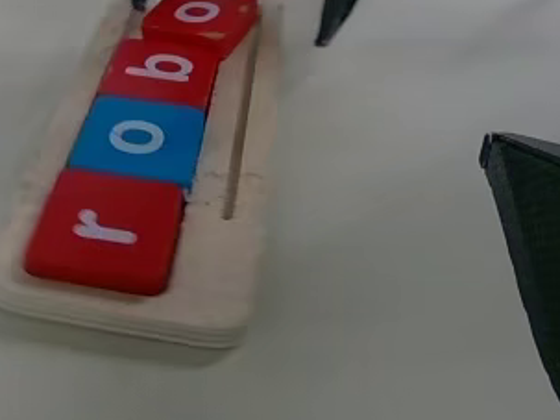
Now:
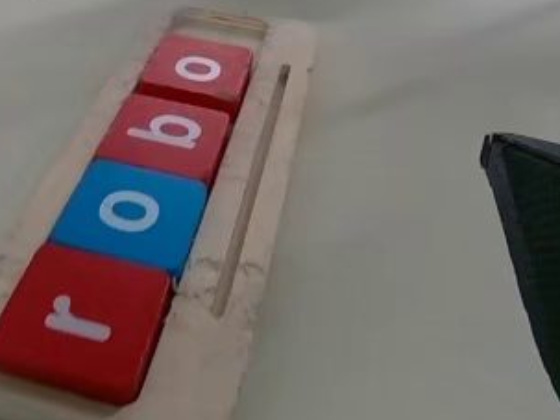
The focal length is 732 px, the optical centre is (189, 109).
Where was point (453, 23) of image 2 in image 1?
out of view
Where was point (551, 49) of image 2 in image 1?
out of view
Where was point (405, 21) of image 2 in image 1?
out of view
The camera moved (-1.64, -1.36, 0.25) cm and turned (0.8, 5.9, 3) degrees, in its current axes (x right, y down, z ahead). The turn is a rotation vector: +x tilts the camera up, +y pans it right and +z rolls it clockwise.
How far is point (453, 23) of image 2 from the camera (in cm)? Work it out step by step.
Same point in image 1: out of view, so can't triangulate
Depth ~ 32.2 cm
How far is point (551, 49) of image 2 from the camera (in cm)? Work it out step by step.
Same point in image 1: out of view, so can't triangulate
Depth ~ 30.9 cm
